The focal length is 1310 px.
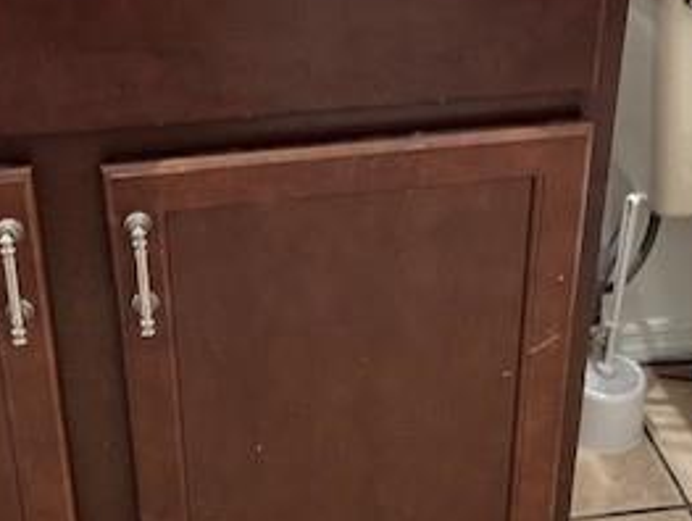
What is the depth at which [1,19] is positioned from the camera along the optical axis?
955mm

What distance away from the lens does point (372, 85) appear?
1045mm

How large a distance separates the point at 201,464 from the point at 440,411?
0.74 ft

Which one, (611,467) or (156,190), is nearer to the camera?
(156,190)

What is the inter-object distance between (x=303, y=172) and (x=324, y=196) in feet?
0.10

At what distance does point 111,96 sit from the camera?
1004mm

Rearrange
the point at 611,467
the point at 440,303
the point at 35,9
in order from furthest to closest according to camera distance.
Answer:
the point at 611,467
the point at 440,303
the point at 35,9

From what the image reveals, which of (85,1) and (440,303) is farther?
(440,303)

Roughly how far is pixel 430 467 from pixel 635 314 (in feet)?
2.26

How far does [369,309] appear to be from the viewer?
1.15m

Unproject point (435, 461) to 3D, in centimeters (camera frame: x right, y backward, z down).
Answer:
(8, -126, 19)

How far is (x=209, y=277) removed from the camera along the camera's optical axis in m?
1.10

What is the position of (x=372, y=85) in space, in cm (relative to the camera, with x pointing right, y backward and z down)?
(2, -104, -14)

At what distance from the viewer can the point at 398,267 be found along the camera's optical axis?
1.14 meters

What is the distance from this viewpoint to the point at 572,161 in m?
1.11

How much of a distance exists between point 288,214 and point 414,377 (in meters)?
0.22

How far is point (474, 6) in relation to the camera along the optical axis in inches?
40.3

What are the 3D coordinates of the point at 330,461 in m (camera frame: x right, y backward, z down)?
(-0.02, -1.24, 0.19)

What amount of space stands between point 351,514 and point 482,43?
1.61 feet

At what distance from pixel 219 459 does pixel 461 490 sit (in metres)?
0.24

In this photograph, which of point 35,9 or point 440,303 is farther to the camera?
point 440,303

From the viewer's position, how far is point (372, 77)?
3.42 feet

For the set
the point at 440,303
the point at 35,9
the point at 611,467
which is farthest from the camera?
the point at 611,467
